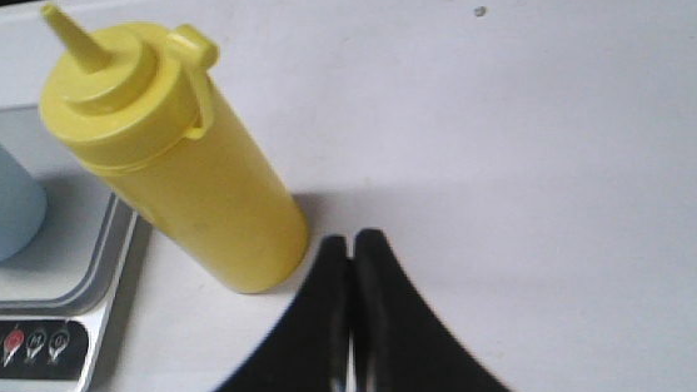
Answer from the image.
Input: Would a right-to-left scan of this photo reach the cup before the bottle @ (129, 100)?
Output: No
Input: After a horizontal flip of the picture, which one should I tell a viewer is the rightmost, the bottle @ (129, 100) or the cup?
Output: The cup
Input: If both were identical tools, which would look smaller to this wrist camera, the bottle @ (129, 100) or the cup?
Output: The cup
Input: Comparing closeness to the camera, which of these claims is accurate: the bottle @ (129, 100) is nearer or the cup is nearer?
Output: The bottle is nearer
